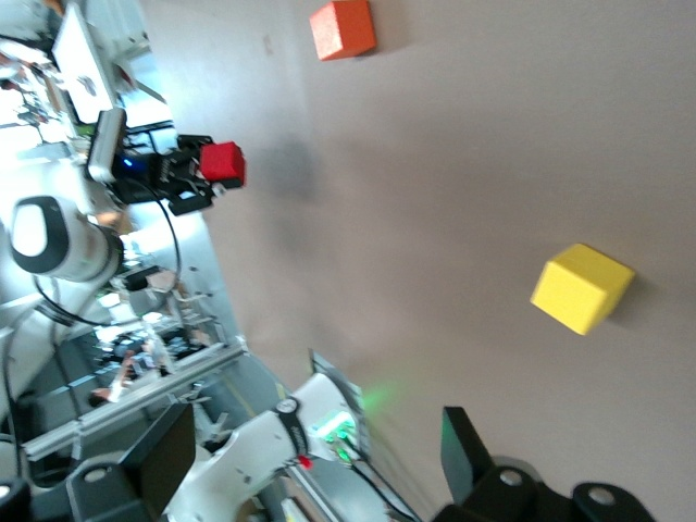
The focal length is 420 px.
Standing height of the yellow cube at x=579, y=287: 56 millimetres.
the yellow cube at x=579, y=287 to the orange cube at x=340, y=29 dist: 353 millimetres.
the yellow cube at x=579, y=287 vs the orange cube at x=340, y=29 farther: The orange cube.
